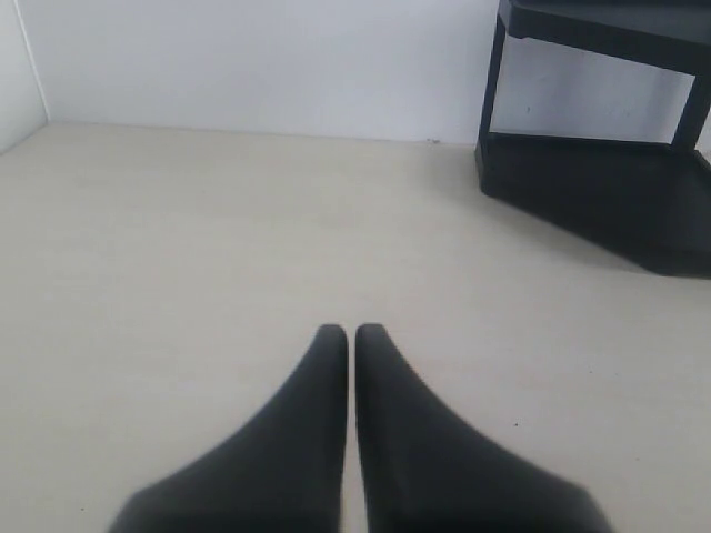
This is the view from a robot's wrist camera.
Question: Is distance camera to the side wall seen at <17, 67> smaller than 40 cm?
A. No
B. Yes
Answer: A

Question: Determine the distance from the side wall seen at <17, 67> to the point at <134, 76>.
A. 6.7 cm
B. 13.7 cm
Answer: B

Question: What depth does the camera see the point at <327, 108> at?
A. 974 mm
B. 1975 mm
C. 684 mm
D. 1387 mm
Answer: C

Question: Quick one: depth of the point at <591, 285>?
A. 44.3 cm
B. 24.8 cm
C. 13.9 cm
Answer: A

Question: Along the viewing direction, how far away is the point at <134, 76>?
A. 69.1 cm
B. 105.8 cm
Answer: A

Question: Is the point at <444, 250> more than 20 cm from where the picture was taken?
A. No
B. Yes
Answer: B

